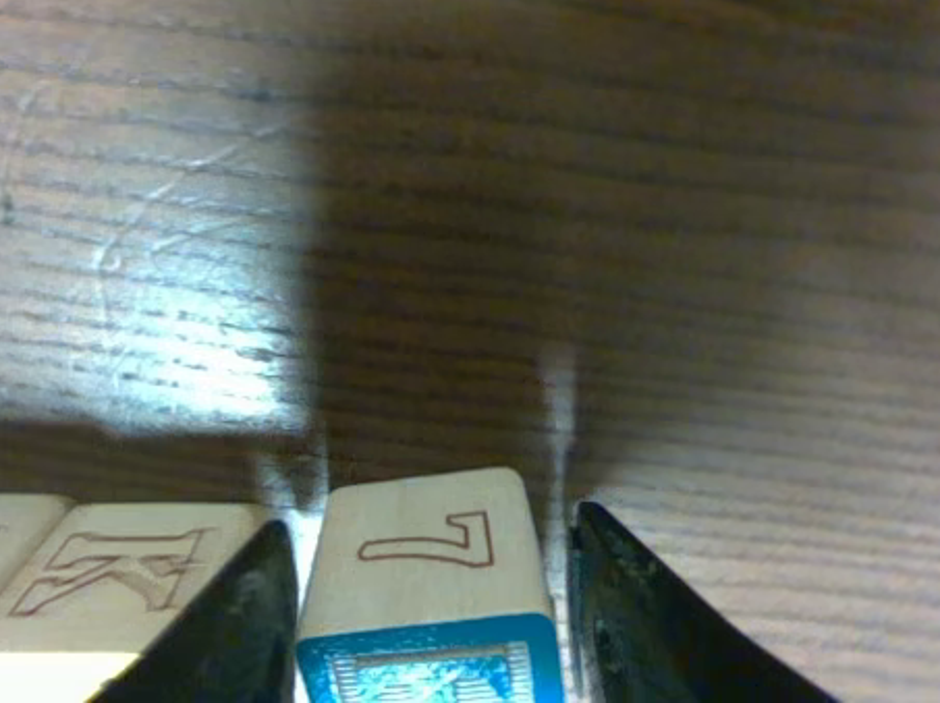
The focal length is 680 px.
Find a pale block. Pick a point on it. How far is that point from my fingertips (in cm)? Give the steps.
Where the fingertips would meet: pixel (415, 573), depth: about 9.5 cm
Pale block: pixel (426, 623), depth: about 7.4 cm
Ahead = object depth - fingertip depth = 7.4 - 9.5 = -2.1 cm
Right of the fingertips: about 0.1 cm
Down from the fingertips: about -0.2 cm
Total distance = sqrt(ahead^2 + right^2 + down^2) = sqrt((-2.1)^2 + 0.1^2 + (-0.2)^2) = 2.1 cm
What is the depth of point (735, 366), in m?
0.10
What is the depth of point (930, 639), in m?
0.11
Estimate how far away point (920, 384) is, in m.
0.10
